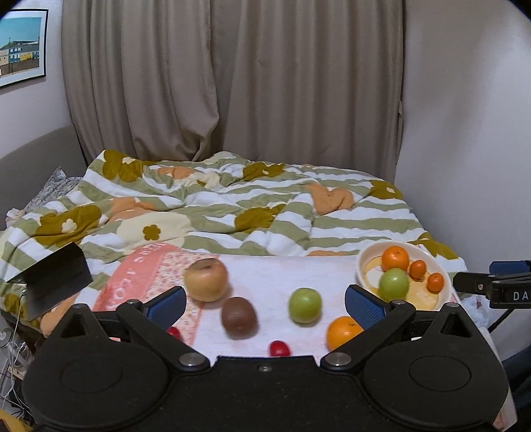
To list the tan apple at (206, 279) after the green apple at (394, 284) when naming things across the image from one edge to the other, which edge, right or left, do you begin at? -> right
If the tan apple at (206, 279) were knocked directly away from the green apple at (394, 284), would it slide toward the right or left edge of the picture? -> left
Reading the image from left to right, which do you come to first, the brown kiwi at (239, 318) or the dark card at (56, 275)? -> the dark card
